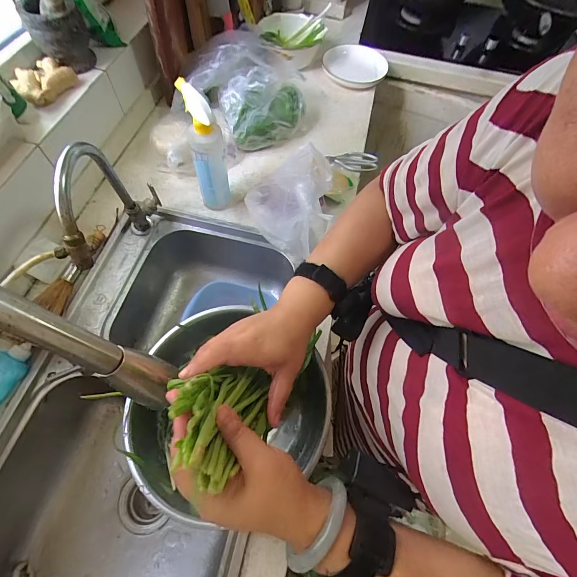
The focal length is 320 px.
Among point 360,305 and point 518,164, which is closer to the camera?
point 518,164

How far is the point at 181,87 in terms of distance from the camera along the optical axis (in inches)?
21.14

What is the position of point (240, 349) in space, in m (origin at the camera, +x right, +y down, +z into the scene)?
(-0.047, 0.059, 0.314)

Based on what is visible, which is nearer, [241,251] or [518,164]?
[518,164]

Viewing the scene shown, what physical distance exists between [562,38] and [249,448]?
1.785 meters

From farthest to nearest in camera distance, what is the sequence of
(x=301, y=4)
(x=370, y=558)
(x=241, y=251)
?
1. (x=301, y=4)
2. (x=241, y=251)
3. (x=370, y=558)

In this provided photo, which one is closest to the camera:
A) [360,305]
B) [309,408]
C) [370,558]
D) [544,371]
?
[544,371]

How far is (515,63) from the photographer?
3.896ft

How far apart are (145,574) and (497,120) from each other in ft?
2.821

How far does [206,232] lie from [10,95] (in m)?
0.416

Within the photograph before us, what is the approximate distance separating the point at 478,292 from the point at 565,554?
0.177m

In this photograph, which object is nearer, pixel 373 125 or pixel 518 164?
pixel 518 164

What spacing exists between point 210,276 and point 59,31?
1.910 feet

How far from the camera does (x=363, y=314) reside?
0.398 meters

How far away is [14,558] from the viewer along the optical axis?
22.64 inches

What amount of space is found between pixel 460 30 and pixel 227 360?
143.7cm

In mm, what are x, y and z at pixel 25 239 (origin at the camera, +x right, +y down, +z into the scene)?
(-496, -93, 608)

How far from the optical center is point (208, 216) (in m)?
0.729

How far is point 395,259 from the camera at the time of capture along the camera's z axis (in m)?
0.373

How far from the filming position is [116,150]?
0.831m

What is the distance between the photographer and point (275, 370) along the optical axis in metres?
0.347

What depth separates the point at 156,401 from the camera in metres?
0.352

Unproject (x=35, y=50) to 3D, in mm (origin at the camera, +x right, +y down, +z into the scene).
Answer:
(-540, -508, 688)
